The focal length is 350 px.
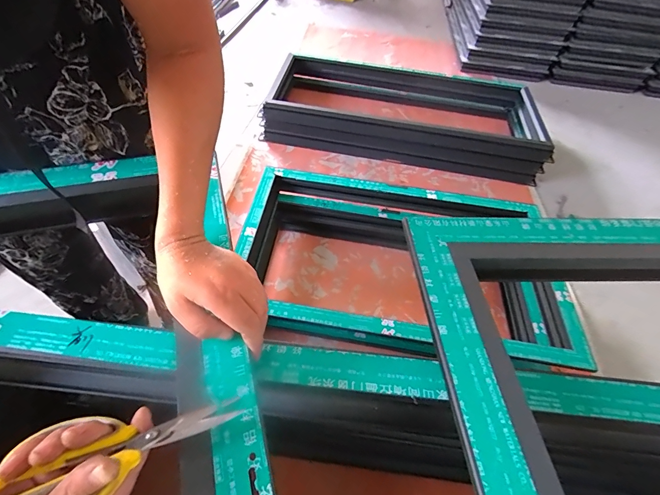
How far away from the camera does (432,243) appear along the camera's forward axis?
0.442m

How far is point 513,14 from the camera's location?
82.13 inches

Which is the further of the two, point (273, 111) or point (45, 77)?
point (273, 111)

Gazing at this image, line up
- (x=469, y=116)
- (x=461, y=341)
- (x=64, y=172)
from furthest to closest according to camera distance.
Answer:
(x=469, y=116) > (x=64, y=172) > (x=461, y=341)

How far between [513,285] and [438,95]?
1260 millimetres

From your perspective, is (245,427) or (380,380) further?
(380,380)

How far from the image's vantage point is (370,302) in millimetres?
1167

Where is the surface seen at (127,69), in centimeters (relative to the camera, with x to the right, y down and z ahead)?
(-25.9, -22.8, 41.9)

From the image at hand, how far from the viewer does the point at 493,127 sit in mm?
2014

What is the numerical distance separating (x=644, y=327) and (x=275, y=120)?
5.440 feet

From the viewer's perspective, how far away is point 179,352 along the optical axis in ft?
1.058

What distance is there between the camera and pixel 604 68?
2190 mm

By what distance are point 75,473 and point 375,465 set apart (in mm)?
785

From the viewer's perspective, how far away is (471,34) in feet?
7.293

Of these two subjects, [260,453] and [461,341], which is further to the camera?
[461,341]

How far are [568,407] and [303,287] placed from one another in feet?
2.862

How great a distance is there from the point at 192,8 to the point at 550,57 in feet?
8.721

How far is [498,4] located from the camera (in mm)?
1955

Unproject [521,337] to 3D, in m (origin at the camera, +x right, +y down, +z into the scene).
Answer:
(0.566, 0.263, 1.083)

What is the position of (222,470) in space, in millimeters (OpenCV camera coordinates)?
(-85, 173, 277)

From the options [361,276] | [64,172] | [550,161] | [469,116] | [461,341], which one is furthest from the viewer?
[469,116]

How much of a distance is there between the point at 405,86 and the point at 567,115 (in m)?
0.918

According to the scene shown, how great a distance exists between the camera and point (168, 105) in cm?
32.7
